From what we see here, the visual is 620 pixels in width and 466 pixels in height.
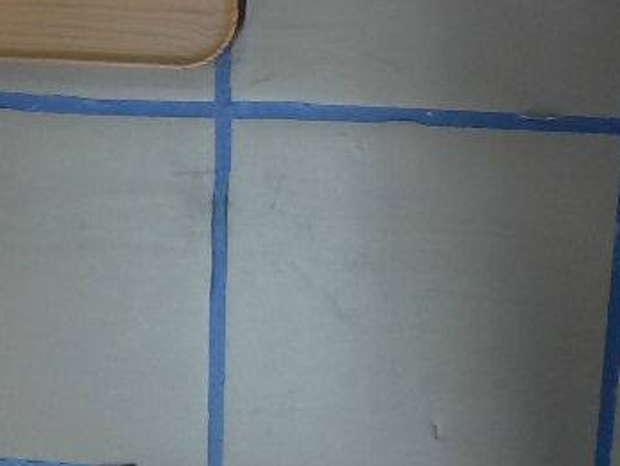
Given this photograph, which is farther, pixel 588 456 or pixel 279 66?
pixel 588 456

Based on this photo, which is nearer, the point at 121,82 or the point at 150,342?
the point at 121,82

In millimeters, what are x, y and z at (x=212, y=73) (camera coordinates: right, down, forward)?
(-58, -95, 485)

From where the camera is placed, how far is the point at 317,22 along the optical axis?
1.555 ft

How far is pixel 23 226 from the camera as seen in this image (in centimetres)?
51.4

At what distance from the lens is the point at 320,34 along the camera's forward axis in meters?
0.47

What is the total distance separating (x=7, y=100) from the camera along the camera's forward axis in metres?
0.50

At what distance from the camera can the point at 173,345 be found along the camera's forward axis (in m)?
0.52

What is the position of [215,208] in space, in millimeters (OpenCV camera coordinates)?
(-57, -15, 502)

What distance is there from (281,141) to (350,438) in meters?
0.19

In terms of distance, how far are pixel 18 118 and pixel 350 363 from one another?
25.3 cm

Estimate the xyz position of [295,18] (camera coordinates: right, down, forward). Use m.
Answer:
(-0.008, -0.125, 0.475)

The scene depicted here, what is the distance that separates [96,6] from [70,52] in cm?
3.2

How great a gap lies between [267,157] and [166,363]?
0.479 feet

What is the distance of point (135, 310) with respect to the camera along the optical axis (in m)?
0.52

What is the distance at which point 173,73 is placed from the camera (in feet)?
1.60

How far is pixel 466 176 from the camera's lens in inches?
19.09

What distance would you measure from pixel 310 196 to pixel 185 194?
0.08 metres

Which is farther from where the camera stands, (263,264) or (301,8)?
(263,264)

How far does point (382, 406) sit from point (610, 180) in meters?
0.19

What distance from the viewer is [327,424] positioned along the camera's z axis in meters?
0.52
